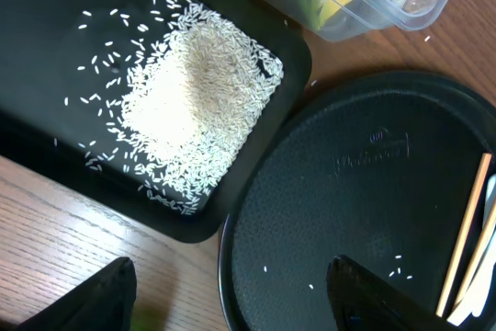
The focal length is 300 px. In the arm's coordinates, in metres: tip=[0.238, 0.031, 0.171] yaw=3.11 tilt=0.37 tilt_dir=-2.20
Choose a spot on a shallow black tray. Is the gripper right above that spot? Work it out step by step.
Shallow black tray: pixel (11, 50)
Where the gripper would land: (188, 173)
Offset right in the picture ≈ -0.134 m
Offset up in the picture ≈ 0.100 m
Picture right, in the arm's axes = (cos(yaw), sin(yaw)) = (cos(3.11), sin(3.11)) = (-1.000, 0.032)
Picture up, in the arm's axes = (-sin(yaw), cos(yaw)) = (-0.032, -1.000)
Move = offset right × picture right + offset up × picture up = -0.134 × (-1.000, 0.032) + 0.100 × (-0.032, -1.000) = (0.131, -0.104) m
Goal = tip + move = (0.238, 0.031) + (0.131, -0.104) = (0.369, -0.073) m
Length of the move = √(0.131² + (-0.104)²) = 0.167 m
Lined up (within 0.02 m)? 0.167 ≥ 0.02, so no
